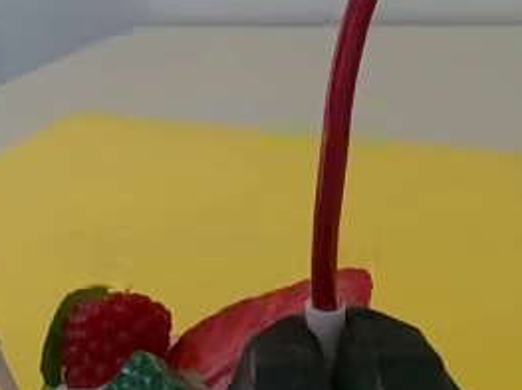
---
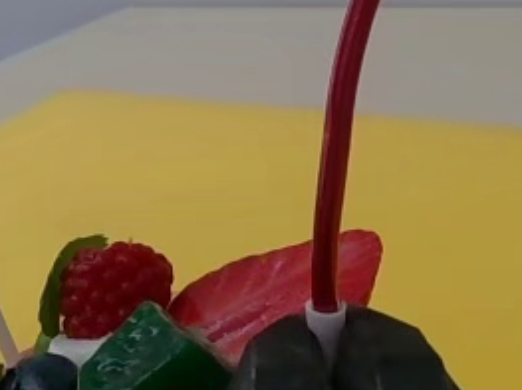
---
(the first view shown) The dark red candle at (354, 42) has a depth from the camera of 9 cm.
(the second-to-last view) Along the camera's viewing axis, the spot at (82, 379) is 12 cm out.
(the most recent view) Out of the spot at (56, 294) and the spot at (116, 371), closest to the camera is the spot at (116, 371).
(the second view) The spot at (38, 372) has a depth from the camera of 11 cm.
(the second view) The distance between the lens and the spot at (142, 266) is 13 cm.
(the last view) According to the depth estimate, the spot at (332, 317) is 9 cm from the camera.
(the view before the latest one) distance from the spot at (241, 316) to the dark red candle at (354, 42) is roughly 6 cm
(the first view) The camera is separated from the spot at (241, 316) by 13 cm.
